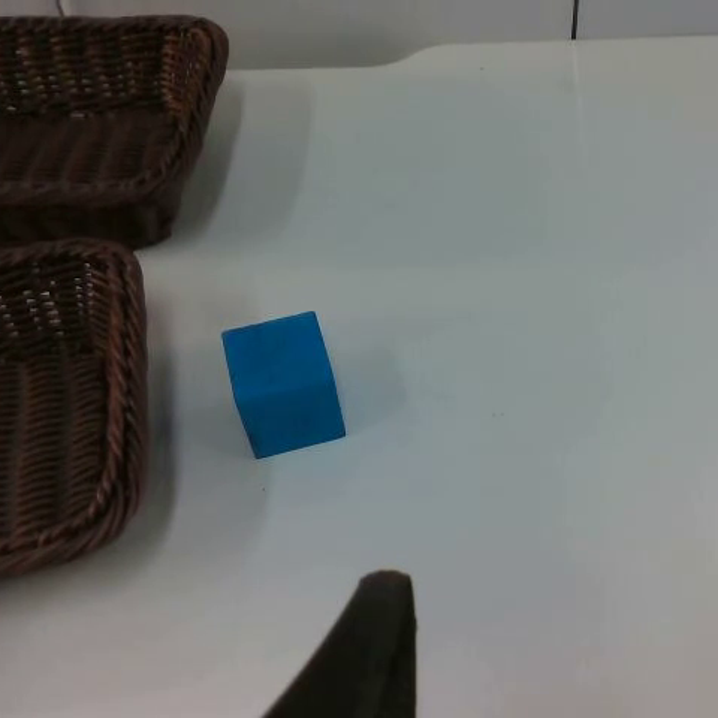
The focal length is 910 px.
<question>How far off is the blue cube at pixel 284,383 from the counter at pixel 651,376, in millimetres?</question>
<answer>199 mm</answer>
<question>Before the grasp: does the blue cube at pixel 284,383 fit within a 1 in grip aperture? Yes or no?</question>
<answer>No</answer>
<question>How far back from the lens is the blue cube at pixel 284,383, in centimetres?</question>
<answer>44.2 cm</answer>
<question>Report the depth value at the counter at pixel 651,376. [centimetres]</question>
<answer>50.1 cm</answer>
